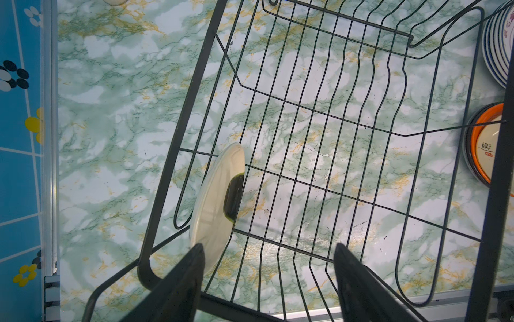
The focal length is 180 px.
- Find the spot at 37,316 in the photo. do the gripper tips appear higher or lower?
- higher
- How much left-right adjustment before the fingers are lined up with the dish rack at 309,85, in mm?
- right: 79 mm
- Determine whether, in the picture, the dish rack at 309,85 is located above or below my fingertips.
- above
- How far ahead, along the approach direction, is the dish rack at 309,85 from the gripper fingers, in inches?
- approx. 10.9 in
